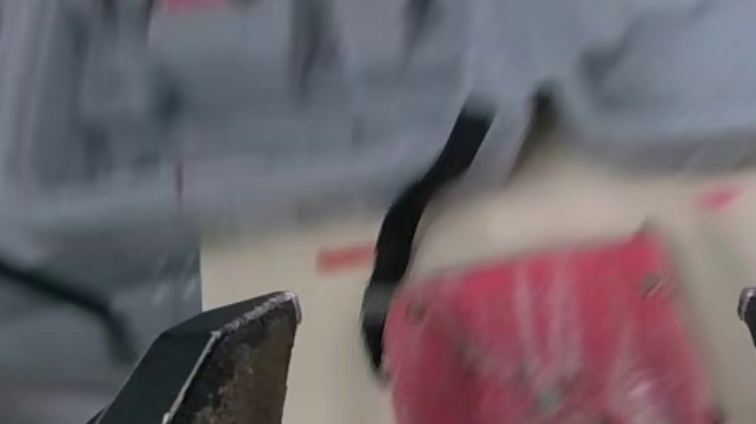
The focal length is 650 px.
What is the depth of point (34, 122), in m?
0.150
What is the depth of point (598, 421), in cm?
11.2
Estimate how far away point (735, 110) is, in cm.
14.5
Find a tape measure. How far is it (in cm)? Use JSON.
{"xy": [550, 391], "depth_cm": 11.5}
